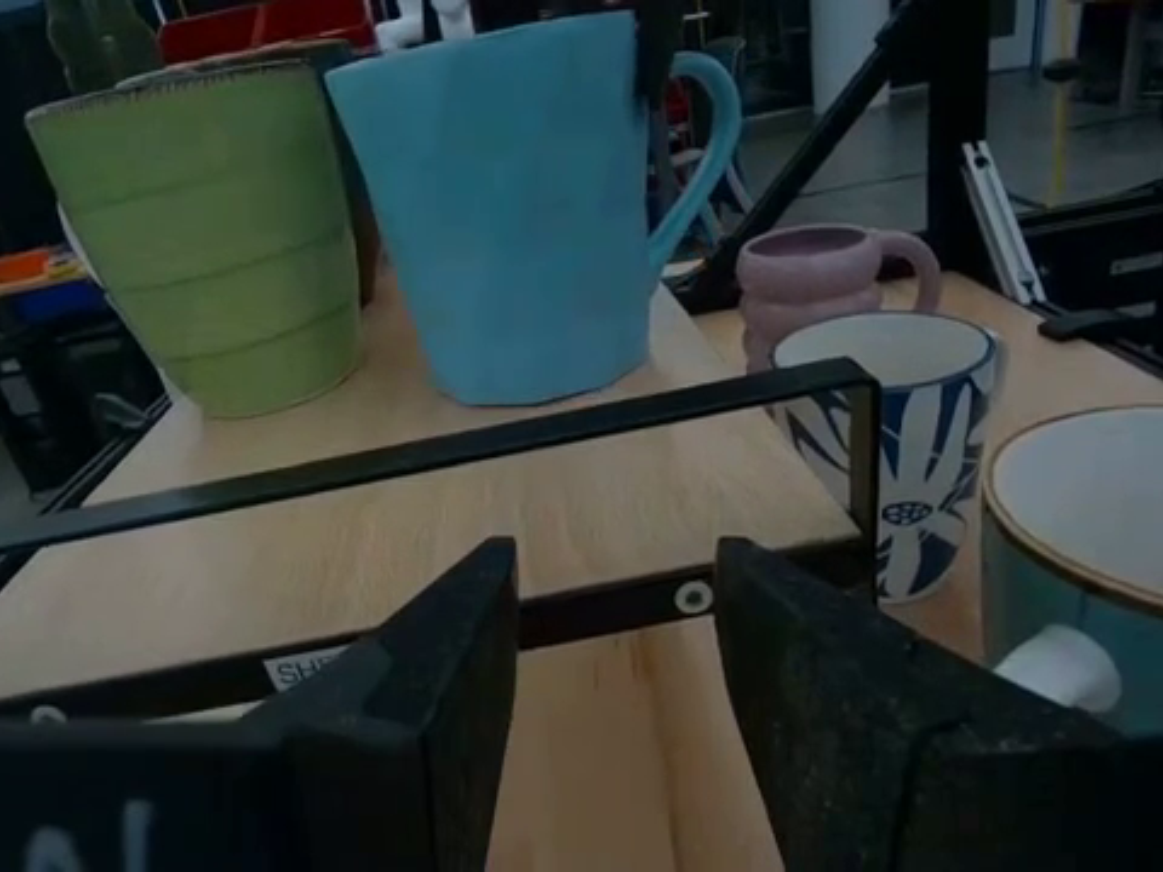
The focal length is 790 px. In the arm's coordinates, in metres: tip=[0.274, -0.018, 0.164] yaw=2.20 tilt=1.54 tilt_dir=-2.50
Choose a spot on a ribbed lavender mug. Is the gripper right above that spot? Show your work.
Ribbed lavender mug: pixel (808, 267)
Going straight down, the gripper lands at: (651, 717)
Gap right in the image ≈ 0.128 m
Gap up in the image ≈ 0.367 m
Image right, in the arm's axes = (cos(yaw), sin(yaw)) = (cos(2.20), sin(2.20)) = (-0.589, 0.808)
Image up, in the arm's axes = (-sin(yaw), cos(yaw)) = (-0.808, -0.589)
Move = gap right × image right + gap up × image up = 0.128 × (-0.589, 0.808) + 0.367 × (-0.808, -0.589) = (-0.372, -0.113) m
Goal = tip + move = (0.274, -0.018) + (-0.372, -0.113) = (-0.098, -0.131) m
Length of the move = √((-0.372)² + (-0.113)²) = 0.389 m
Lined up (within 0.02 m)? 0.389 ≥ 0.02, so no
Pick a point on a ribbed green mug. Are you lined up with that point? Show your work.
Ribbed green mug: pixel (190, 158)
Going straight down, the gripper lands at: (651, 717)
Gap right in the image ≈ -0.105 m
Gap up in the image ≈ 0.140 m
Image right, in the arm's axes = (cos(yaw), sin(yaw)) = (cos(2.20), sin(2.20)) = (-0.589, 0.808)
Image up, in the arm's axes = (-sin(yaw), cos(yaw)) = (-0.808, -0.589)
Move = gap right × image right + gap up × image up = -0.105 × (-0.589, 0.808) + 0.140 × (-0.808, -0.589) = (-0.051, -0.167) m
Goal = tip + move = (0.274, -0.018) + (-0.051, -0.167) = (0.223, -0.185) m
Length of the move = √((-0.051)² + (-0.167)²) = 0.175 m
Lined up (within 0.02 m)? 0.175 ≥ 0.02, so no
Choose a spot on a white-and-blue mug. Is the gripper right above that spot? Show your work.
White-and-blue mug: pixel (931, 354)
Going straight down, the gripper lands at: (651, 717)
Gap right in the image ≈ 0.134 m
Gap up in the image ≈ 0.215 m
Image right, in the arm's axes = (cos(yaw), sin(yaw)) = (cos(2.20), sin(2.20)) = (-0.589, 0.808)
Image up, in the arm's axes = (-sin(yaw), cos(yaw)) = (-0.808, -0.589)
Move = gap right × image right + gap up × image up = 0.134 × (-0.589, 0.808) + 0.215 × (-0.808, -0.589) = (-0.253, -0.018) m
Goal = tip + move = (0.274, -0.018) + (-0.253, -0.018) = (0.021, -0.036) m
Length of the move = √((-0.253)² + (-0.018)²) = 0.254 m
Lined up (within 0.02 m)? 0.254 ≥ 0.02, so no
